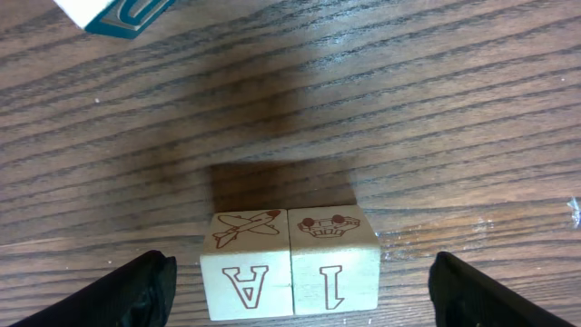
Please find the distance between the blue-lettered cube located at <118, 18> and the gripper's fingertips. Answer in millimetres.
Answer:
Around 89mm, I'd say.
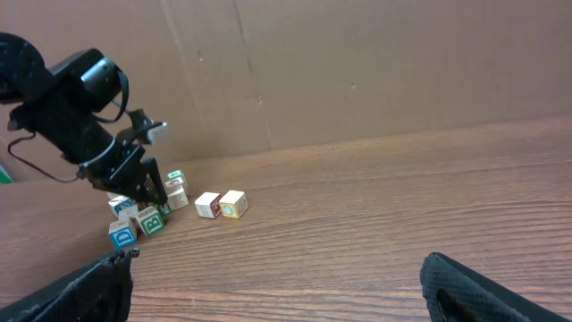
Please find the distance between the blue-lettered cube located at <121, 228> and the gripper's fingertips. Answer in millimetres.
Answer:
Around 418mm, I'd say.
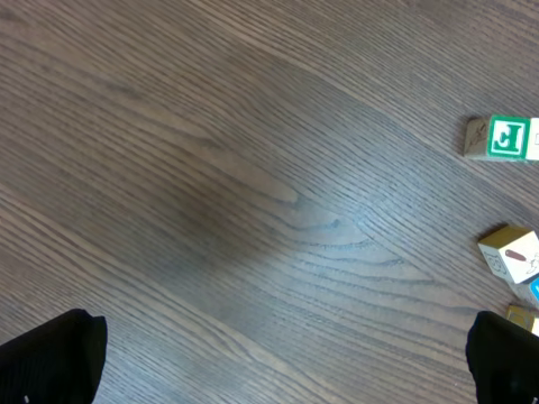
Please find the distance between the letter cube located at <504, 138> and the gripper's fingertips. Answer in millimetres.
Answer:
Around 251mm, I'd say.
